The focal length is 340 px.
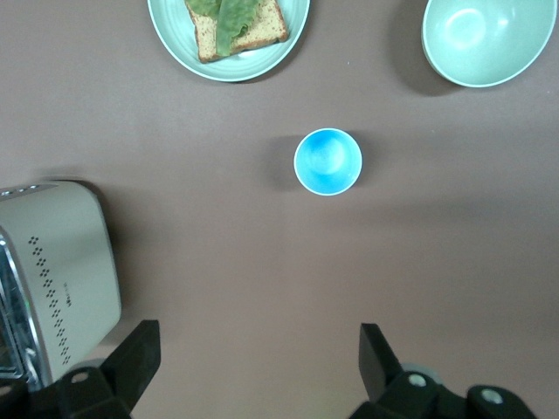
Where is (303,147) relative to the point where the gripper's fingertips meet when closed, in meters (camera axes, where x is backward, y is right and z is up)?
(-0.257, 0.037, 0.144)

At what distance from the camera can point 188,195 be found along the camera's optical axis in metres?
0.499

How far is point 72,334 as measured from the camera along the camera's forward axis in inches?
16.76

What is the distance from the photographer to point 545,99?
425 mm

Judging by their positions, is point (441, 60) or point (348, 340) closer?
point (441, 60)

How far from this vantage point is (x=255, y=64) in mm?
435

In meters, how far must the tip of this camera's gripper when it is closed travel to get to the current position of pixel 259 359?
0.441

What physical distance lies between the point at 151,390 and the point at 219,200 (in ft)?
1.249

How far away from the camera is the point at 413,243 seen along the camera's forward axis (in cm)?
49.0

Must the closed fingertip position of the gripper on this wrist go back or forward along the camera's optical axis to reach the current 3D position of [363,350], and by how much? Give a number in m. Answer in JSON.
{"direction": "back", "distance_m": 0.021}

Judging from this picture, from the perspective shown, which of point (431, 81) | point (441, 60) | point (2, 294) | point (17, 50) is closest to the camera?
point (2, 294)

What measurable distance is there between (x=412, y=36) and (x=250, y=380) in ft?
1.886

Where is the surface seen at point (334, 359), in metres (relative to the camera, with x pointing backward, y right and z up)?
(-0.552, 0.086, -0.239)

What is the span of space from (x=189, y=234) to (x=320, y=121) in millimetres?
255

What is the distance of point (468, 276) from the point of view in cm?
49.6

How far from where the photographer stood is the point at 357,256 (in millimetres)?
502

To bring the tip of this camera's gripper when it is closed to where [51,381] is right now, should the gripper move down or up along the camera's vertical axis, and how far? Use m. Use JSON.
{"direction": "down", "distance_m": 0.136}

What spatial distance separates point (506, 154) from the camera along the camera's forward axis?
1.467ft

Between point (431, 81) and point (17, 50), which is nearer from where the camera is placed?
point (431, 81)

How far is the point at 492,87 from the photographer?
0.427 m

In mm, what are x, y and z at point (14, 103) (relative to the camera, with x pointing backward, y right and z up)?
(-482, -385, 158)

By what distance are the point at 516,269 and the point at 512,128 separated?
20.2 cm

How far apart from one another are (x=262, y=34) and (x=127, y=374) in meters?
0.401

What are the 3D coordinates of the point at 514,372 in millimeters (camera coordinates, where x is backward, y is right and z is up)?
(-532, 367, -252)

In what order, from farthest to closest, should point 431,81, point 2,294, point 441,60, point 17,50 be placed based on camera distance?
point 17,50 → point 431,81 → point 441,60 → point 2,294

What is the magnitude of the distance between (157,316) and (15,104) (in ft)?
1.248
